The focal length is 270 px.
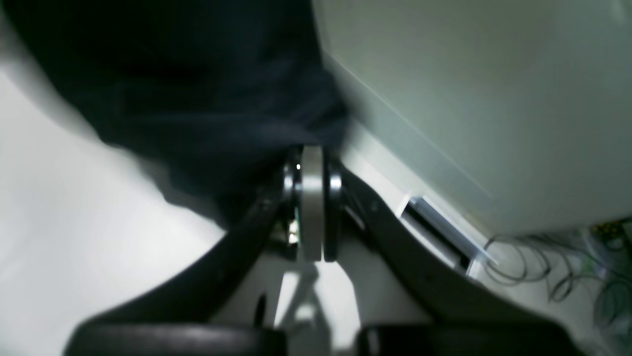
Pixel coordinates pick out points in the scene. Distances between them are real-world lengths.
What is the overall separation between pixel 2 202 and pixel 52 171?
7.0cm

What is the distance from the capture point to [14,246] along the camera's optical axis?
0.36 meters

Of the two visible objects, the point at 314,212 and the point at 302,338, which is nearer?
the point at 314,212

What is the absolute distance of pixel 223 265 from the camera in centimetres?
6.0

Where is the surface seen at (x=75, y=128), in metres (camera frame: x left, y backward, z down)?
(0.376, -0.418, -0.077)

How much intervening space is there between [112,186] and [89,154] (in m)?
0.06

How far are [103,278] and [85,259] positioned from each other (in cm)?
3.7

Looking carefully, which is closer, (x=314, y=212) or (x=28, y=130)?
(x=314, y=212)

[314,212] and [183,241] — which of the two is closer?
[314,212]

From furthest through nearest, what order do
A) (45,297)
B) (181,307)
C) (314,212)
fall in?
(45,297), (314,212), (181,307)

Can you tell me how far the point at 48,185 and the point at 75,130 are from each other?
9.1cm

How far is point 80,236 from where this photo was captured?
386 mm

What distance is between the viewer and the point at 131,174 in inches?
16.81

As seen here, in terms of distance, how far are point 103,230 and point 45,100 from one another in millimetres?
226

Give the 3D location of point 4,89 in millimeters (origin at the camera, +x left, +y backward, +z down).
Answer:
(474, -401, -136)

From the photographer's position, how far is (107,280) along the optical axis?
1.252 feet

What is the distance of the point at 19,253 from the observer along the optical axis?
1.178 ft

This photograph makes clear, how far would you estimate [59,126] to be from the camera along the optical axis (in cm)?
41.2

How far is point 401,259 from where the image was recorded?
0.205 ft

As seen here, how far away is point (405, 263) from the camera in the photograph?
61 mm

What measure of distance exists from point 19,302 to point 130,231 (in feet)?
0.49

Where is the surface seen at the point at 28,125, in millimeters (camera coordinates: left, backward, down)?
(433, -400, -79)

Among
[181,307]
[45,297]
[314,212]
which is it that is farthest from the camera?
[45,297]
